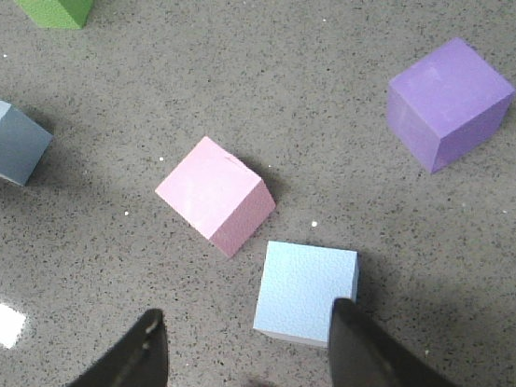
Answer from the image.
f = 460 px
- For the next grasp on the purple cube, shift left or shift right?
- Right.
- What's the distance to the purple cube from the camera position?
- Roughly 31.9 cm.
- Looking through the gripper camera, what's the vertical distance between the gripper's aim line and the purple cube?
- Up: 3.0 cm.
